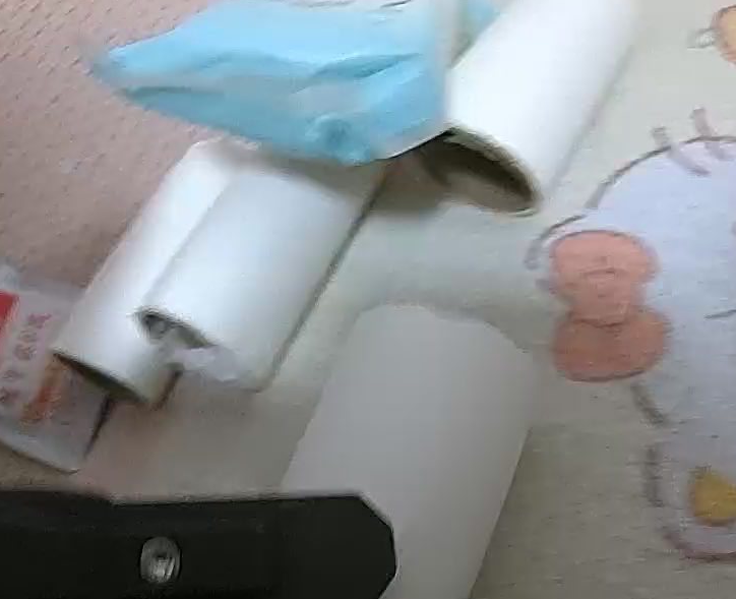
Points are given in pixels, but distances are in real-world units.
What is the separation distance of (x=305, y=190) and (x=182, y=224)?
0.168ft

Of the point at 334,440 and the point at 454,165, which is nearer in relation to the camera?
the point at 334,440

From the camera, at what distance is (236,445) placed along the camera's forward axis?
0.186 meters

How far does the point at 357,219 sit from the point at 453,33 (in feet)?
0.252

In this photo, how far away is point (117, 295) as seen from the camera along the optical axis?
21.8 cm

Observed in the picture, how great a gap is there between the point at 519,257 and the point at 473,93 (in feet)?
0.194

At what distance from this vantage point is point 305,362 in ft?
0.641

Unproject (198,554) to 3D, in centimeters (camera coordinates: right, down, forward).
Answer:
(-1.9, 2.8, 6.5)

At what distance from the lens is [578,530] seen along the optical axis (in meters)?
0.117

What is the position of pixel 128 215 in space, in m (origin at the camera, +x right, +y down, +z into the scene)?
(-0.105, -0.042, 0.268)

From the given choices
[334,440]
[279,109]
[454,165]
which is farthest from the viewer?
[454,165]

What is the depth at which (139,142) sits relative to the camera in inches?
10.74

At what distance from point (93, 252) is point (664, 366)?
0.229 m

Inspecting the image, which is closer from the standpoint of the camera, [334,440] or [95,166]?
[334,440]

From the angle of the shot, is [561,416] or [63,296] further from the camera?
[63,296]

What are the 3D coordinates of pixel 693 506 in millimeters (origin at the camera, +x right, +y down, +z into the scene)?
(66, 37, 108)

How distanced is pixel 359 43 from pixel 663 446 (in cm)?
13.0

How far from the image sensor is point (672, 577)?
10.1 cm

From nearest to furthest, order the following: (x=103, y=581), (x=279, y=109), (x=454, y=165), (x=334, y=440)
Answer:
(x=103, y=581) < (x=334, y=440) < (x=279, y=109) < (x=454, y=165)

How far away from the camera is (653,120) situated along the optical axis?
18.4 centimetres

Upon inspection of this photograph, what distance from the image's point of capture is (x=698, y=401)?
0.122 metres

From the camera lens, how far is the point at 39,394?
0.748 ft

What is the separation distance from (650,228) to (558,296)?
0.109 feet
